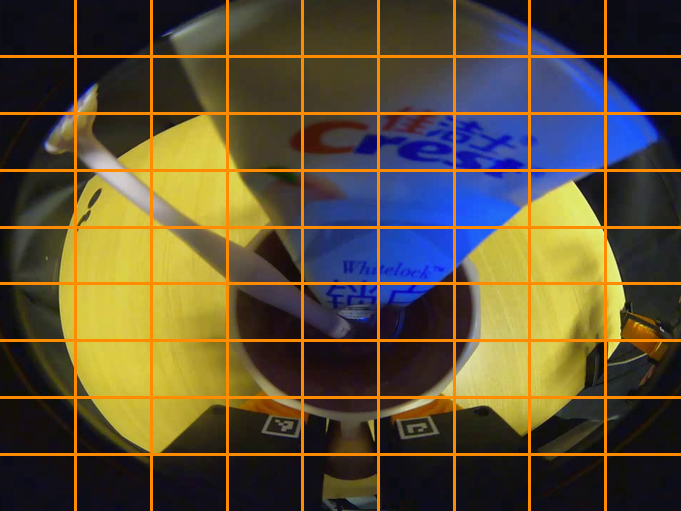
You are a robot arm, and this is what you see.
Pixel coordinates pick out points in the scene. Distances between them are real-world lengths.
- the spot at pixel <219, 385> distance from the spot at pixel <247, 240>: 16.3 centimeters
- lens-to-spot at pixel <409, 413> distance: 6.6 centimeters
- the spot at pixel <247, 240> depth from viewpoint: 20.8 centimeters
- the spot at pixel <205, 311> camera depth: 18.3 centimeters
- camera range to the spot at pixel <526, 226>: 21.6 centimeters
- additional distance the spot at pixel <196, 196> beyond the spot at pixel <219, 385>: 7.1 centimeters
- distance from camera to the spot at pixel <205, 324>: 17.9 centimeters
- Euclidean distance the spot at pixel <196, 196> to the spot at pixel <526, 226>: 41.3 centimeters
